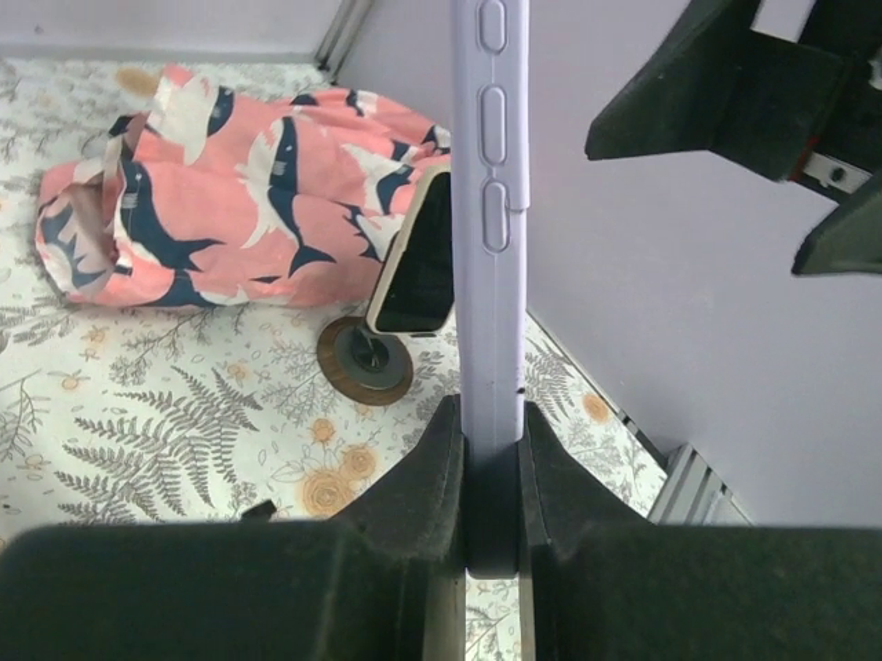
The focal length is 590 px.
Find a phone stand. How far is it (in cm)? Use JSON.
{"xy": [367, 365], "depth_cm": 53.6}
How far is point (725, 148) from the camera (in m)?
0.259
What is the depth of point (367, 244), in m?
0.549
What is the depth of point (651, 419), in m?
0.807
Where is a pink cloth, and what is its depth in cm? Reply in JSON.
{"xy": [233, 203], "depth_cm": 48.8}
